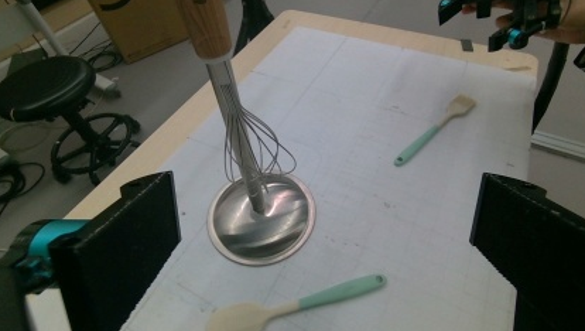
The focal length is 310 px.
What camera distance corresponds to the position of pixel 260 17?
1.447 metres

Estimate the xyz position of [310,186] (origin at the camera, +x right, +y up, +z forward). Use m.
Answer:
(0.026, -0.030, 0.446)

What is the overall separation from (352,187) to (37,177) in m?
1.497

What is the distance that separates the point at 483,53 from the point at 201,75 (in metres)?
1.415

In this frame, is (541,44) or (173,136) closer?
(173,136)

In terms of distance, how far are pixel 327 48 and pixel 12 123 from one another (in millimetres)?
1768

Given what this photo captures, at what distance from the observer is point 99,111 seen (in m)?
1.572

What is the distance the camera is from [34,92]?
97.9 cm

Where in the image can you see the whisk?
(249,139)

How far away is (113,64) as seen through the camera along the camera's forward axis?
71.15 inches

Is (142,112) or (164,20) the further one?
(164,20)

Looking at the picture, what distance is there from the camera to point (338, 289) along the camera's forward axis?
0.351 m

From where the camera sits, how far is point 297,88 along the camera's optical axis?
0.581m

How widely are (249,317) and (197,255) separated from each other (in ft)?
0.345

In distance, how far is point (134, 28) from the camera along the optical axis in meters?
1.711

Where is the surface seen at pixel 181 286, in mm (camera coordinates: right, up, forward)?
(-134, -146, 370)

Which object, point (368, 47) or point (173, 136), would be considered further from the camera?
point (368, 47)

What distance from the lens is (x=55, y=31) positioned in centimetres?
210.0
